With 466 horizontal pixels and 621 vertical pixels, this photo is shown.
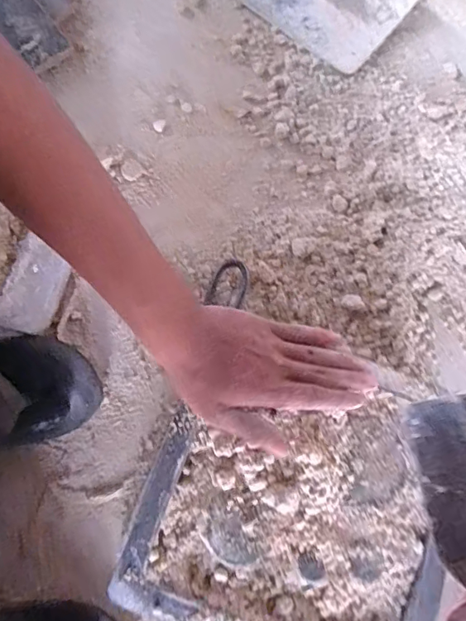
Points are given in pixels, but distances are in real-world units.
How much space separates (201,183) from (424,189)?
267mm

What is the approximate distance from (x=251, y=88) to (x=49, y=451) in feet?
1.62

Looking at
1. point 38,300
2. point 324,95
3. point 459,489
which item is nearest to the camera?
point 459,489

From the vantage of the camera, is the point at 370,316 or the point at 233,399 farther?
the point at 370,316

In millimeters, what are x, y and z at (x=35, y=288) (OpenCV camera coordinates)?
(-190, -22, 454)

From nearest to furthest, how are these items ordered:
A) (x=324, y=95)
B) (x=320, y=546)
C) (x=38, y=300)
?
(x=320, y=546), (x=38, y=300), (x=324, y=95)

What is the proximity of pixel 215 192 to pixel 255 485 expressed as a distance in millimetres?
340

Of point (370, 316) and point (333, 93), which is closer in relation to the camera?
point (370, 316)

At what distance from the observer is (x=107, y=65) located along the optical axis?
23.67 inches

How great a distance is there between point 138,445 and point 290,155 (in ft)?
1.26

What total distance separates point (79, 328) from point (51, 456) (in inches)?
5.31

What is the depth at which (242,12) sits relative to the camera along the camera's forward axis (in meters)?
0.61

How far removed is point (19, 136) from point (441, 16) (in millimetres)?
635

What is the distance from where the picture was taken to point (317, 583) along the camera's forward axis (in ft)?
1.25

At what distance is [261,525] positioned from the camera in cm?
38.4

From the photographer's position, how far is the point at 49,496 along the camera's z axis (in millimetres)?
500

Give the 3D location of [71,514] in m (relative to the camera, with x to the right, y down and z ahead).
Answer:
(-0.164, 0.207, 0.497)

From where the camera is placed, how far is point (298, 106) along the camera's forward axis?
591mm

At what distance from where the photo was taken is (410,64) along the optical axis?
60.5 centimetres

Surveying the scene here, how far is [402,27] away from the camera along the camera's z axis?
60.8 cm

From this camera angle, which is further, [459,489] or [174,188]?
[174,188]

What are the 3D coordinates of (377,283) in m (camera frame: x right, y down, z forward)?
(0.164, -0.032, 0.533)

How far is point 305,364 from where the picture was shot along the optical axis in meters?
0.39
